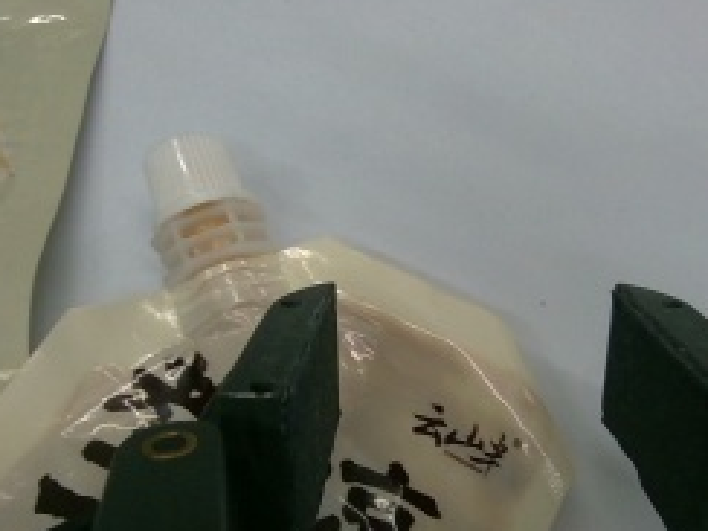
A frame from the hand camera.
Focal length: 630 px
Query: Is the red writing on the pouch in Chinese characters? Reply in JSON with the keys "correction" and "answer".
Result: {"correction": "The writing is black, not red.", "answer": "Yes, it looks like Chinese characters."}
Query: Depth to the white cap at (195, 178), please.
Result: About 14.6 centimeters.
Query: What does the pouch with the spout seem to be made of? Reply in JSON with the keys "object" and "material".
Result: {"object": "pouch with a spout", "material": "flexible plastic"}
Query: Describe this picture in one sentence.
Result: A dark two-fingered gripper reaches over a translucent spouted pouch with black writing, which lies on a pale surface next to part of another packet.
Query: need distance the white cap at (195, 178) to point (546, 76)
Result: ~9.0 centimeters
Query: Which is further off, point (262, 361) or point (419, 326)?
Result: Looks like point (419, 326).
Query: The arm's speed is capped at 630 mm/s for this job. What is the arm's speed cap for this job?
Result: 630 mm/s
